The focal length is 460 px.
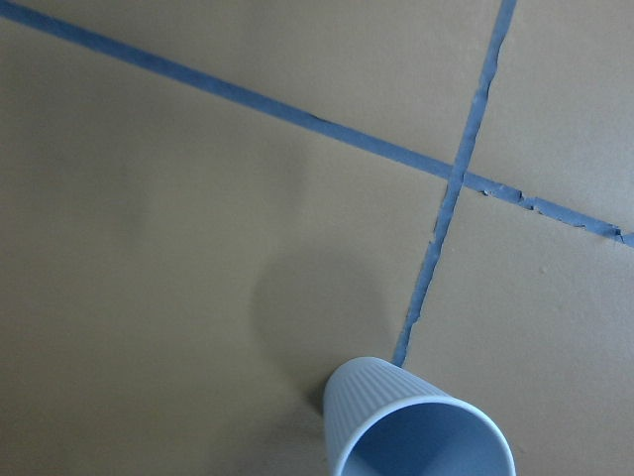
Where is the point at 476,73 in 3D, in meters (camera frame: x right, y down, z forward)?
(0.110, -0.115, 0.318)

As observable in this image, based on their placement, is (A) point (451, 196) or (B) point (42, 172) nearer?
(B) point (42, 172)

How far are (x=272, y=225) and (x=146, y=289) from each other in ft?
0.296

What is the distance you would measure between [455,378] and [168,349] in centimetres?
19.7

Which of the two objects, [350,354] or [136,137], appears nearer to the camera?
[136,137]

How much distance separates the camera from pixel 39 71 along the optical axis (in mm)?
280

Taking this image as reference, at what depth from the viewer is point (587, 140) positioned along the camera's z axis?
1.089ft

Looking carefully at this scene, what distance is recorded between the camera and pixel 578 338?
0.337 m

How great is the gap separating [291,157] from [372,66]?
82 mm

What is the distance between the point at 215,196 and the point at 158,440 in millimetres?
163

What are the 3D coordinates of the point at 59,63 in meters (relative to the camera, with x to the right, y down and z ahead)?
(-0.158, -0.108, 0.282)

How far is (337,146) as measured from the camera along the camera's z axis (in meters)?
0.307

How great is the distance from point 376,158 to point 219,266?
0.417ft

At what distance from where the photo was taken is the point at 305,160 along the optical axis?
0.305 m

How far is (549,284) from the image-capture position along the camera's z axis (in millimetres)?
332

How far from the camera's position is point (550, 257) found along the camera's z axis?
1.088 ft

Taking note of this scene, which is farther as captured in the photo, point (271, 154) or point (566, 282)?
point (566, 282)

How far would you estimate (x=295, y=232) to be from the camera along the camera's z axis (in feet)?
1.003

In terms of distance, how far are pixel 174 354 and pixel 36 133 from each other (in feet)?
0.531

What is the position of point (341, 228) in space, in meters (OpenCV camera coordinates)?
(0.016, -0.008, 0.310)

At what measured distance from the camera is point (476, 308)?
32.6 cm
